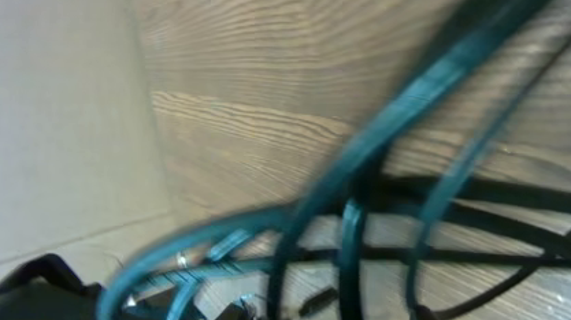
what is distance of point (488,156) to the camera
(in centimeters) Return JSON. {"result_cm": 24.9}
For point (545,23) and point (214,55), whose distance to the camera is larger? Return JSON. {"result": "point (214,55)"}
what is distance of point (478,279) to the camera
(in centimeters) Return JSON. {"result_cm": 27.7}
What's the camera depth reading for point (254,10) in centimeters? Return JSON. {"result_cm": 43.8}
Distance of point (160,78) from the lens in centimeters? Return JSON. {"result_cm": 73.3}
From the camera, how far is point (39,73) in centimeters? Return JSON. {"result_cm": 72.3}
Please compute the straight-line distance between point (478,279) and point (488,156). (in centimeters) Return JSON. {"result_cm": 8.6}
